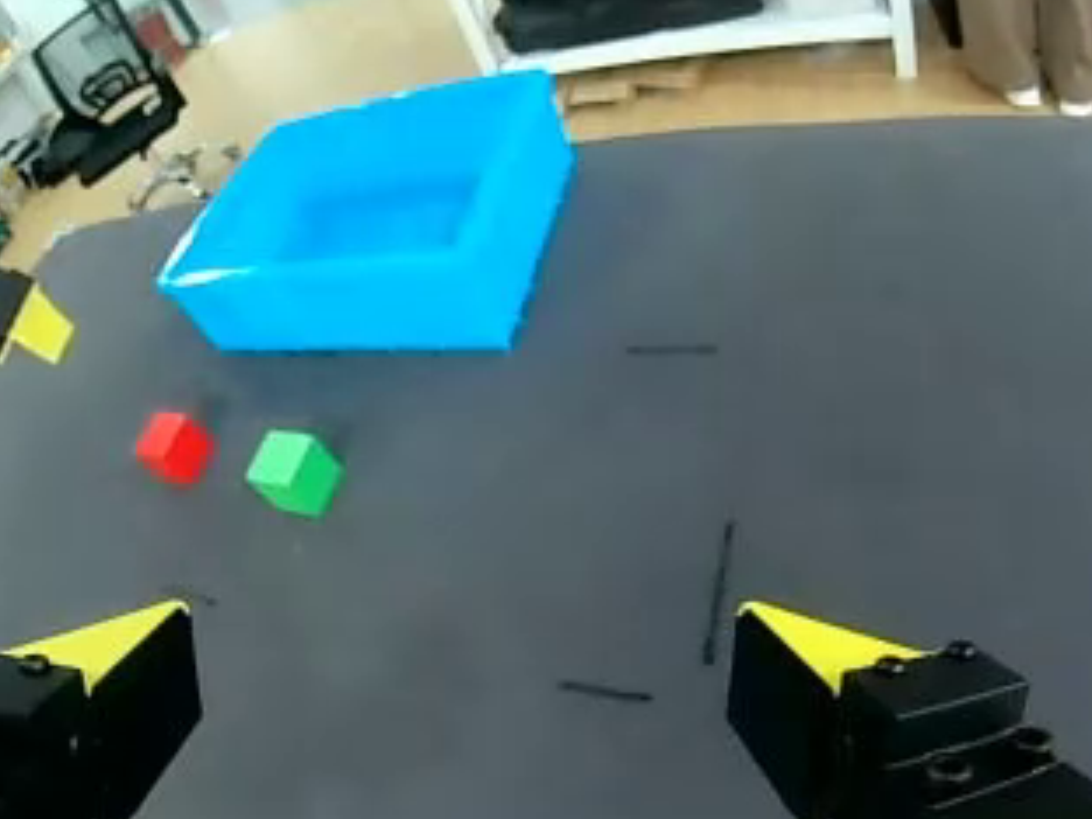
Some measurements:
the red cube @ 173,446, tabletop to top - 2.6 cm
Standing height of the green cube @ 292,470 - 2.7 cm
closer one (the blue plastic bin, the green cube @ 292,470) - The green cube
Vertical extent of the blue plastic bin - 7.3 cm
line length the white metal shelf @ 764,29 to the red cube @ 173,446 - 168.7 cm
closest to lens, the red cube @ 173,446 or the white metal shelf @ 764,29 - The red cube
